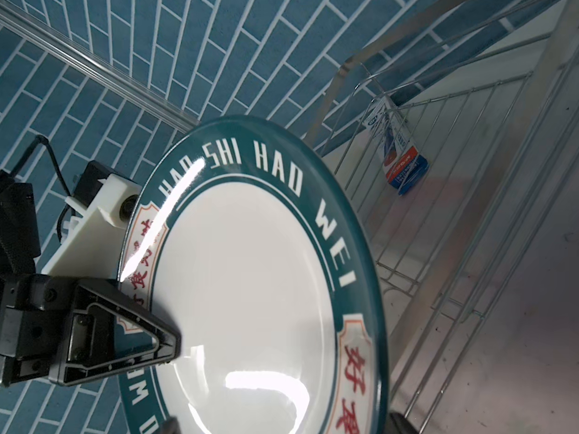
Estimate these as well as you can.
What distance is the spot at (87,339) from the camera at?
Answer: I'd say 188 millimeters.
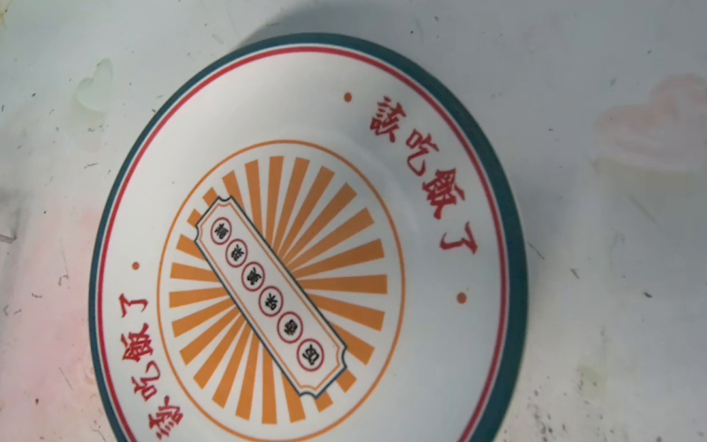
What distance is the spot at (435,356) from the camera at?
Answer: I'd say 147 millimeters.
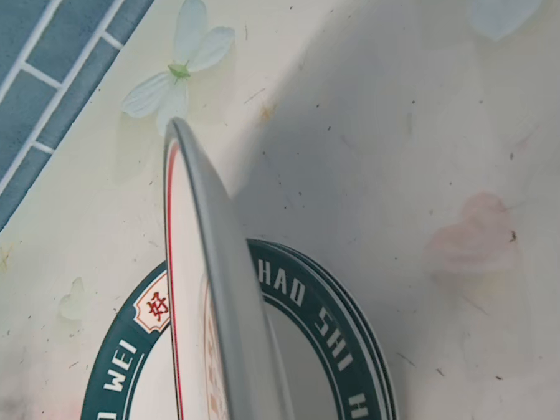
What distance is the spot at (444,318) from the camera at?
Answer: I'd say 178 millimeters.
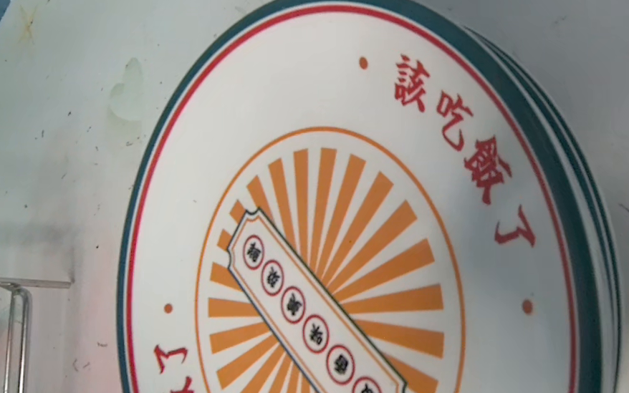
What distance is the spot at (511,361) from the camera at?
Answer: I'd say 111 millimeters.
